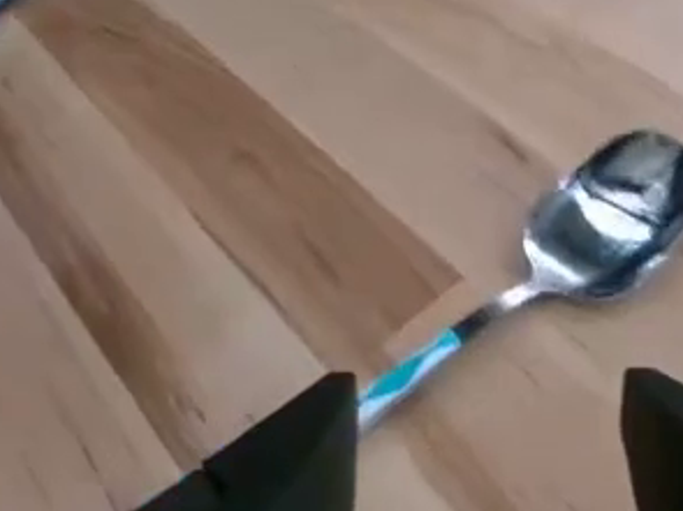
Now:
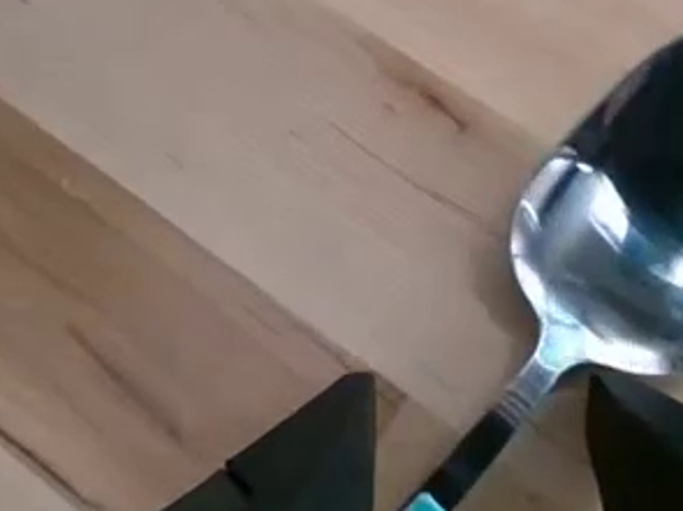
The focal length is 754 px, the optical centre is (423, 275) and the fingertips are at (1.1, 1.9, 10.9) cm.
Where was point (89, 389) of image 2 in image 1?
[300, 258]
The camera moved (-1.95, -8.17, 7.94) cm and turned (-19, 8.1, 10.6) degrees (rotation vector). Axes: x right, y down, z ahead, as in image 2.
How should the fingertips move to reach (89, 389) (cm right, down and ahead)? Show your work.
In image 1: (300, 258)
Lens distortion: small
With the camera's turn undone = (300, 258) rotated by (19, -8.1, -10.6) degrees = (150, 29)
Disparity in y = 29 - 389 = -360 px
Pixels from centre = 29 - 275 = -246 px
Depth = (focal length * move down - pixels from centre * move ahead) / disparity = (754 * (-8.17) - (-246) * 7.94) / (-360) = (-6160.18 - (-1953.24)) / (-360) = -4206.94 / (-360) = 11.7 cm
Right of the camera = (x - centre x) * depth / focal length = (89 - 423) * 11.7 / 754 = -5.2 cm
Down from the camera = (y - centre y) * depth / focal length = (389 - 275) * 11.7 / 754 = 1.8 cm
Offset = (right, down, depth) - fingertips = (-5.2, 1.8, 11.7) - (1.1, 1.9, 10.9) = (-6.3, -0.1, 0.8) cm
Is that point where the fingertips would close? no
